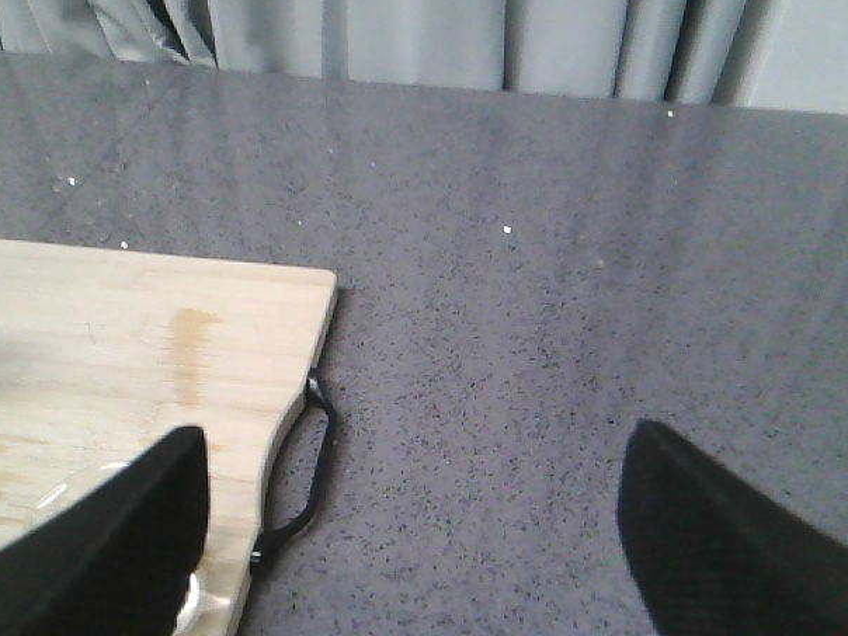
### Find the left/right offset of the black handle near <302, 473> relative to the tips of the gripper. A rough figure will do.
left: 2 inches

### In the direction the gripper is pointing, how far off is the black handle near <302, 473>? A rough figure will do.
7 inches

